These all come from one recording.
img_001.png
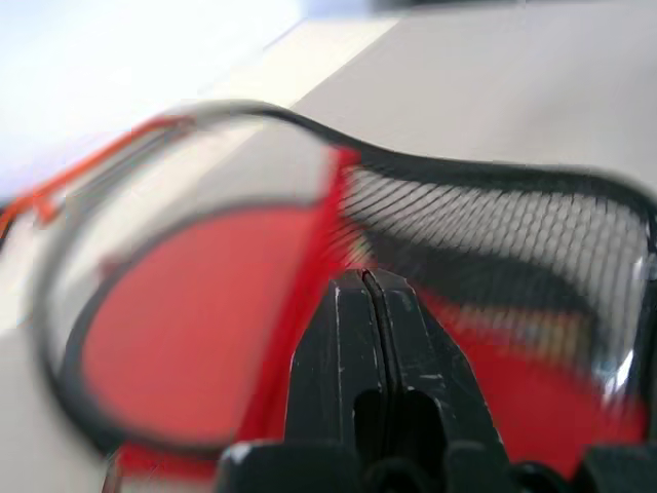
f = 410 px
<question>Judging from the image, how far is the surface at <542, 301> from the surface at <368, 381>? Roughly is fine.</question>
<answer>6 inches</answer>
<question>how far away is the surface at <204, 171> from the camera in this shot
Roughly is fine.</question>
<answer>15 inches</answer>
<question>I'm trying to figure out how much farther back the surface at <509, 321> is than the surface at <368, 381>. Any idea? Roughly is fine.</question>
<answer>5 inches</answer>
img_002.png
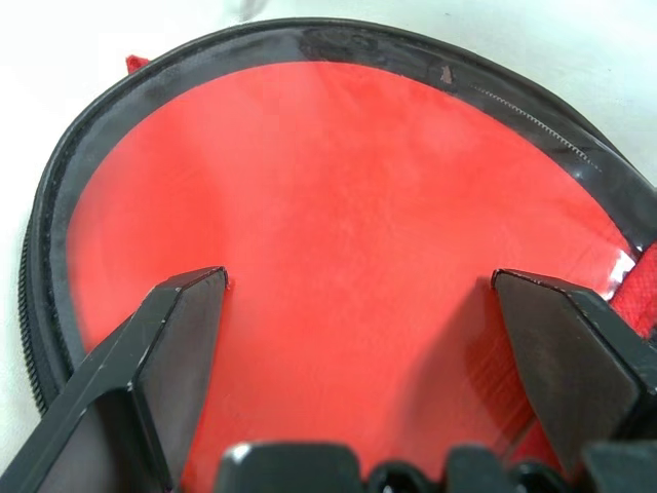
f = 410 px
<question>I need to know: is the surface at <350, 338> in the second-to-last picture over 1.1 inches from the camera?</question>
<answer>yes</answer>
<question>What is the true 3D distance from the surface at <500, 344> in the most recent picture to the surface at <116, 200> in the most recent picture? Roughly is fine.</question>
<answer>4 inches</answer>
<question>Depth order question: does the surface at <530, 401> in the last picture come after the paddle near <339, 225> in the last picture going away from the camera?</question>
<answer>no</answer>
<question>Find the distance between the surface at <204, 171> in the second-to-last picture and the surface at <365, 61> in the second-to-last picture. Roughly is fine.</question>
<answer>9 inches</answer>
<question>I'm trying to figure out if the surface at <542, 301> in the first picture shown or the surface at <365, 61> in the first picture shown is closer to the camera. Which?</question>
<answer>the surface at <542, 301> in the first picture shown</answer>
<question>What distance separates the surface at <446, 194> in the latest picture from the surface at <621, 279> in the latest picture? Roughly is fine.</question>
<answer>2 inches</answer>
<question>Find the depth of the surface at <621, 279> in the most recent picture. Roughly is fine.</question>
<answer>5 inches</answer>
